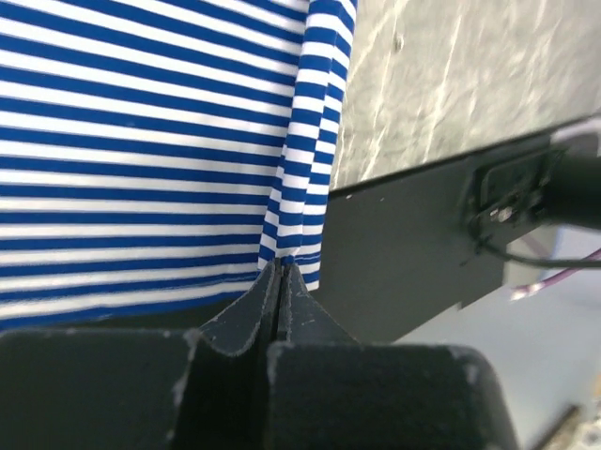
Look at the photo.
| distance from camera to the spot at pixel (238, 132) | 0.163 metres |
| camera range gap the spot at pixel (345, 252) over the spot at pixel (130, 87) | 0.080 metres |
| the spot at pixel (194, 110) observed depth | 0.152 metres |
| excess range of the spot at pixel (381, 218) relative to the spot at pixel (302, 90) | 0.066 metres |
